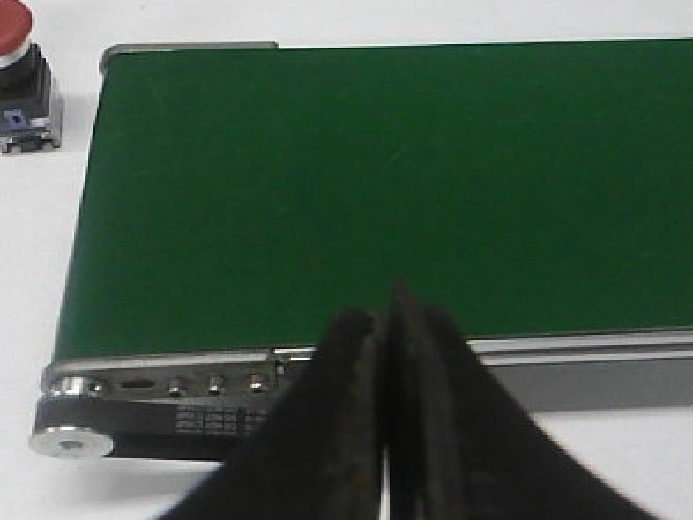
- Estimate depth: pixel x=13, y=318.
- About 401 mm from the camera.
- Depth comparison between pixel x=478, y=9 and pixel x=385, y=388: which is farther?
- Pixel x=478, y=9 is farther.
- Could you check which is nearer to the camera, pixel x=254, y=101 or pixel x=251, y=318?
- I'd say pixel x=251, y=318.
